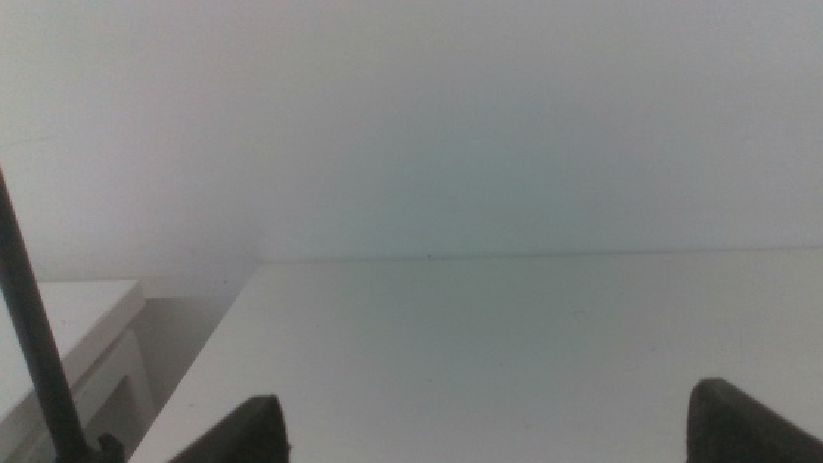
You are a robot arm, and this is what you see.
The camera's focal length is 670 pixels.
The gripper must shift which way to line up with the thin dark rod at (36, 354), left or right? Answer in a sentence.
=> In the photo, the thin dark rod at (36, 354) is found to the left of the gripper.
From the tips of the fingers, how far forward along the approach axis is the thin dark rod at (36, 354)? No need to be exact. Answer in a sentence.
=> The gripper's remaining advance to be level with the thin dark rod at (36, 354) is 29 centimeters.
